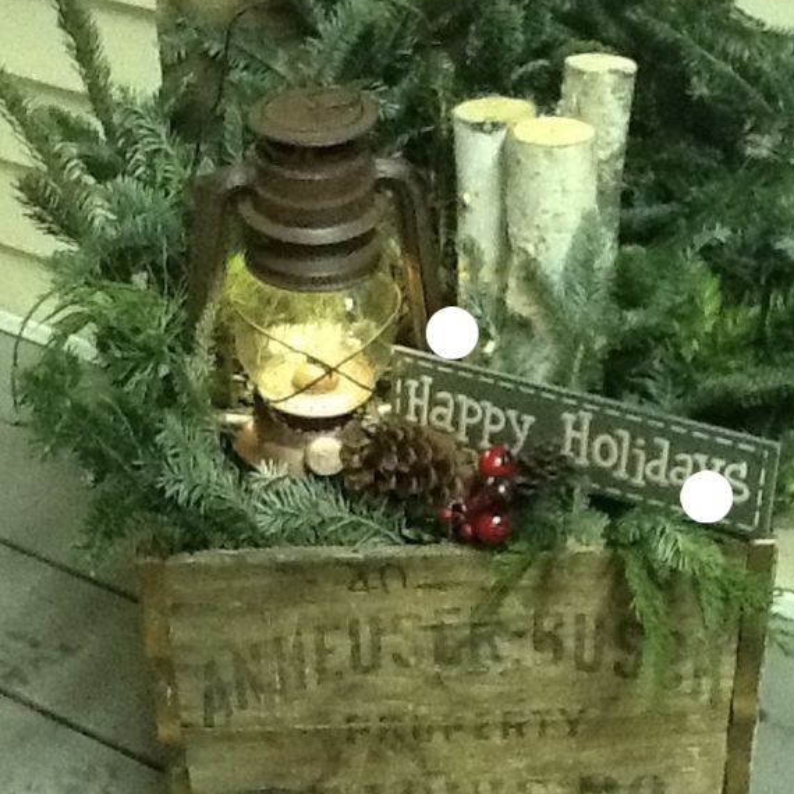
How long is it, the pine cone seen at (406, 463)? In m, please. -> It's about 0.09 m long.
Width of the rusty lantern seen at (314, 255) please. In m, please. -> About 0.17 m.
is the glowing light inside lantern seen at (312, 341) thinner than 0.07 m across
(yes/no) -> no
will need to grip the birch log seen at (545, 213), how wide is it
In m, please. -> The birch log seen at (545, 213): about 0.06 m.
Length of the dark green sign board seen at (589, 436)? In m, please. -> 0.27 m, roughly.
How much length does the lantern metal cap seen at (315, 116) have? In m, please. -> About 0.09 m, I think.
